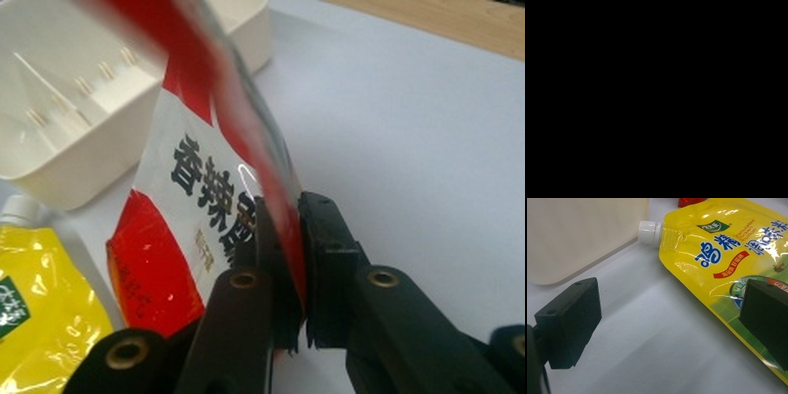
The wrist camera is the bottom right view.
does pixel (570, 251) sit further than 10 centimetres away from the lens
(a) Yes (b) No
(a) Yes
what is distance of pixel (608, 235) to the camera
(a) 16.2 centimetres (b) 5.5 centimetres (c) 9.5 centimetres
(a) 16.2 centimetres
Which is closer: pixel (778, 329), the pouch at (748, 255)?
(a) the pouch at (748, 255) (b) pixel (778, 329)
(b) pixel (778, 329)
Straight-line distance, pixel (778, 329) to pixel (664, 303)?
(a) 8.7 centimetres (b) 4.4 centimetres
(a) 8.7 centimetres
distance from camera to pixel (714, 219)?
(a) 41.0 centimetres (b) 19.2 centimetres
(b) 19.2 centimetres
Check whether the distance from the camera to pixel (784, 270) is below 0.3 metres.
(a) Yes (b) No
(a) Yes
